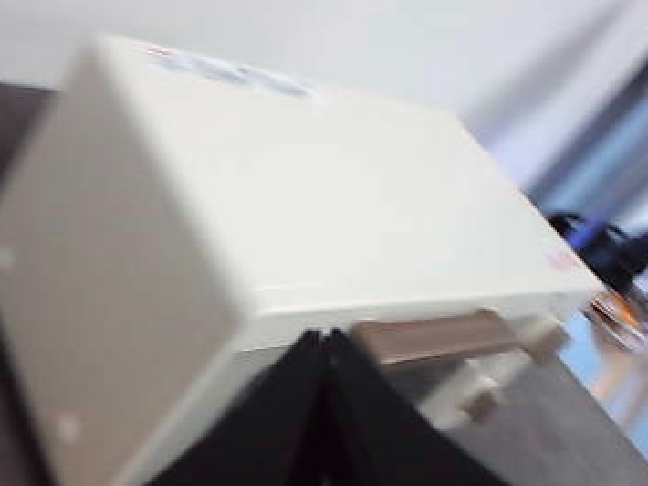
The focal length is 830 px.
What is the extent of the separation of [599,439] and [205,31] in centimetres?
57.9

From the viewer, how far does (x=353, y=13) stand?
36.00 inches

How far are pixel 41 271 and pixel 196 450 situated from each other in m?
0.397

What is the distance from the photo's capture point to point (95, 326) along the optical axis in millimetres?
426

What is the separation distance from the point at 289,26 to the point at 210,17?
0.106m

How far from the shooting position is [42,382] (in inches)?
17.97

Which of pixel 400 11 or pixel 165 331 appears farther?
pixel 400 11

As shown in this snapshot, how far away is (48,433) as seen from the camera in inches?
17.81

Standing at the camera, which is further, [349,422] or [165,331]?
[165,331]

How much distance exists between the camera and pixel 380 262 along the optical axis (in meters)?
0.450

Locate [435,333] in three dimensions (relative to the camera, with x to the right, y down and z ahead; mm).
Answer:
(60, 49, 454)

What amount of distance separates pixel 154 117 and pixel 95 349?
12.2 centimetres

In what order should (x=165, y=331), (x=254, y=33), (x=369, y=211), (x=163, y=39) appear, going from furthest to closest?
(x=254, y=33)
(x=163, y=39)
(x=369, y=211)
(x=165, y=331)

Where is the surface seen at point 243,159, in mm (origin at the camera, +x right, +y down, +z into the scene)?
(-43, -45, 443)

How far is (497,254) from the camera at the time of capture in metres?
0.548

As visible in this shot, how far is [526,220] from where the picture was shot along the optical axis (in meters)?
0.626

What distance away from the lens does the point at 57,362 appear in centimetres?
44.9

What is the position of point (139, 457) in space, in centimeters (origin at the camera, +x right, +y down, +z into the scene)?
(-8.9, 10.3, 40.7)

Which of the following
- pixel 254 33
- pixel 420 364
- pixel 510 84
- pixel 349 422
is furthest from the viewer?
pixel 510 84

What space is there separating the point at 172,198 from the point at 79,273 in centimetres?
8.2

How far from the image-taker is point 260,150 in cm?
46.2

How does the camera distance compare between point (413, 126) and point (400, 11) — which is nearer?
point (413, 126)

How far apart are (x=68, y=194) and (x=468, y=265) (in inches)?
9.36
